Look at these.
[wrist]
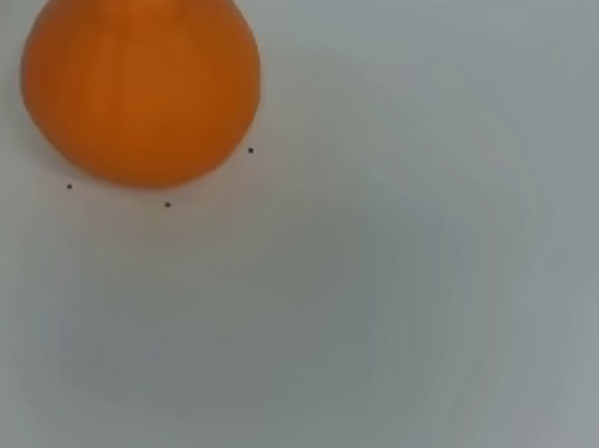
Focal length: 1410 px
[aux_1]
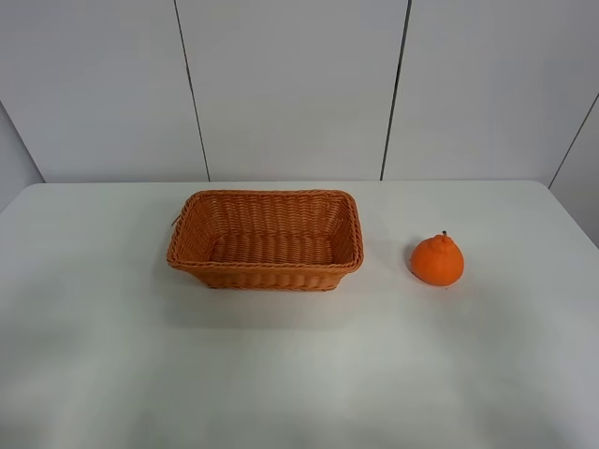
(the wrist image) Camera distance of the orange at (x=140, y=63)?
Depth: 45.9 centimetres.

